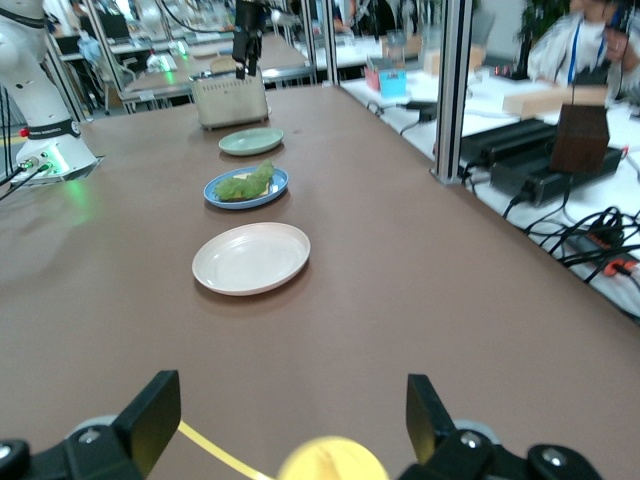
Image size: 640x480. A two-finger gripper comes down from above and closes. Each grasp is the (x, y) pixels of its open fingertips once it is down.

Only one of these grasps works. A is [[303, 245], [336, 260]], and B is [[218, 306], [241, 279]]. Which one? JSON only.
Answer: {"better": "B", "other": "finger_hits_object"}

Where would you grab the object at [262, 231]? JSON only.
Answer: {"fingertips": [[270, 270], [307, 286]]}

